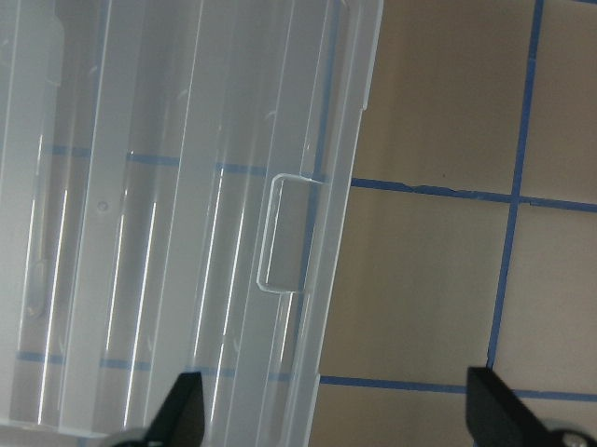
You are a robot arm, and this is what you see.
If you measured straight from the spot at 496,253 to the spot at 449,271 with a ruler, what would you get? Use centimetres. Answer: about 6.1 centimeters
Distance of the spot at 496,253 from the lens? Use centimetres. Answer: about 51.9 centimeters
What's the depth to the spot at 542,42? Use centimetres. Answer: about 49.9 centimeters
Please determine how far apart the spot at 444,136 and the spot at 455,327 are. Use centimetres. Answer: about 22.9 centimeters
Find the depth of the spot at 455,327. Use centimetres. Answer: about 52.4 centimeters
